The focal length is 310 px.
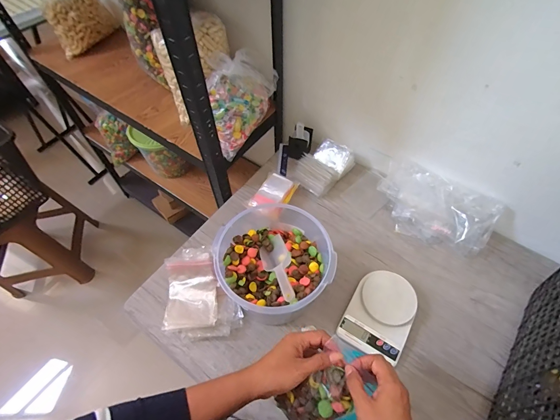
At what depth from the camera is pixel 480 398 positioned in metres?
0.577

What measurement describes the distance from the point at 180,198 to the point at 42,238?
561 millimetres

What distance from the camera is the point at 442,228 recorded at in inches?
28.67

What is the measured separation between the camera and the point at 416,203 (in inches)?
29.70

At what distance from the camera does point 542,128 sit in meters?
0.586

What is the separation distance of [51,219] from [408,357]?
1.623m

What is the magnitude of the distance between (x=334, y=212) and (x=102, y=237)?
141.4 centimetres

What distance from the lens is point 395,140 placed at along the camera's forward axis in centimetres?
77.7

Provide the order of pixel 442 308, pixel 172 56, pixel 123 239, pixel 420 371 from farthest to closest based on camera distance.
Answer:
pixel 123 239
pixel 442 308
pixel 420 371
pixel 172 56

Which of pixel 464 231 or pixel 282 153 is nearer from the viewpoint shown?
pixel 464 231

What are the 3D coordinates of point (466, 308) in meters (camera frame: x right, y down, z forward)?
(0.406, 0.216, 0.667)

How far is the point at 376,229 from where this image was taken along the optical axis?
0.771 meters

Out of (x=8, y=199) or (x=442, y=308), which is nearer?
(x=442, y=308)

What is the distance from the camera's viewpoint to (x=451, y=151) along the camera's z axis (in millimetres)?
696

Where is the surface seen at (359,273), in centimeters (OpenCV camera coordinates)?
(18.6, 15.0, 72.1)

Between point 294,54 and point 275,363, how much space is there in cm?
70.3

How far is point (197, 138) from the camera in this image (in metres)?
0.702

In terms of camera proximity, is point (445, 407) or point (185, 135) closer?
point (445, 407)

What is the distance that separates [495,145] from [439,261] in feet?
0.915

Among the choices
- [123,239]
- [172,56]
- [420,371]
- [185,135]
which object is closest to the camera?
[172,56]

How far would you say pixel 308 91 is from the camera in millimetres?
833

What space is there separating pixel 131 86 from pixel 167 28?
1.792ft

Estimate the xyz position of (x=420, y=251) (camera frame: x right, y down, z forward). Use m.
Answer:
(0.340, 0.099, 0.741)
